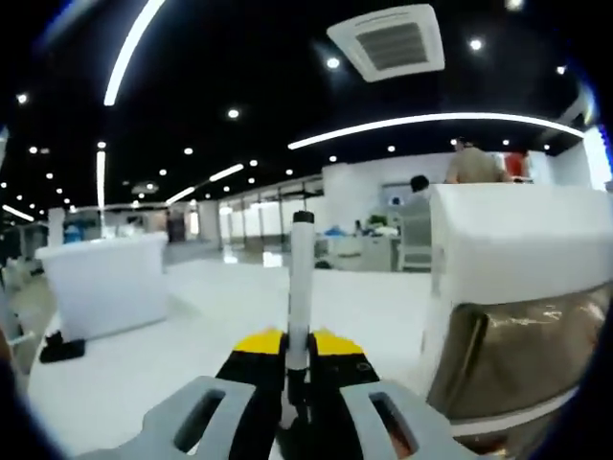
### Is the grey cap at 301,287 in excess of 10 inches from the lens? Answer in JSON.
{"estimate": false}

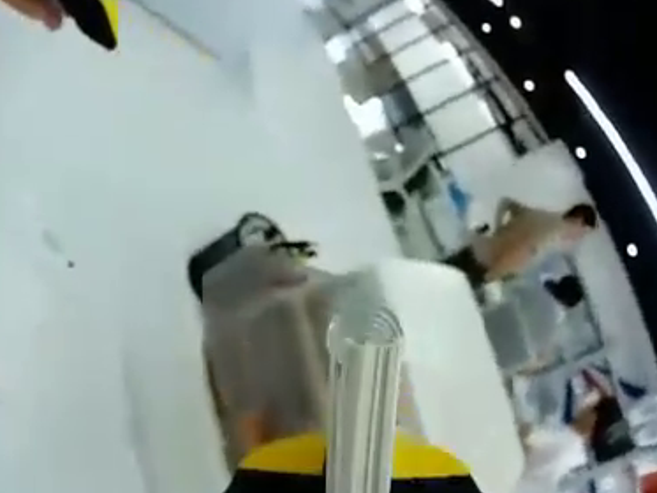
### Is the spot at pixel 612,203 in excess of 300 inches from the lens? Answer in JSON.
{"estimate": false}

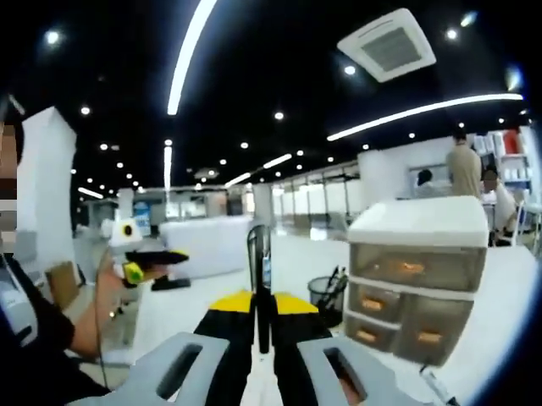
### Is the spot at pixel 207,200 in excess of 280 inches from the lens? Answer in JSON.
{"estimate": false}

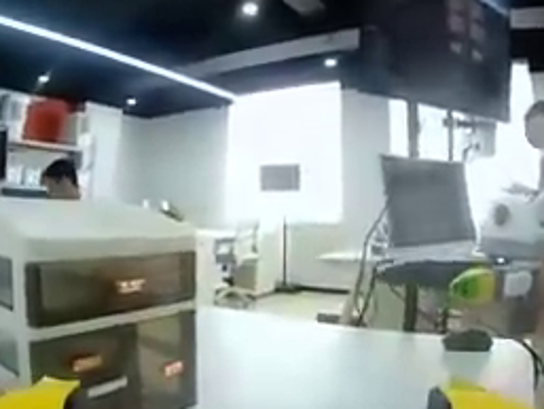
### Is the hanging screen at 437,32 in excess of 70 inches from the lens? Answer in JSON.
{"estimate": false}

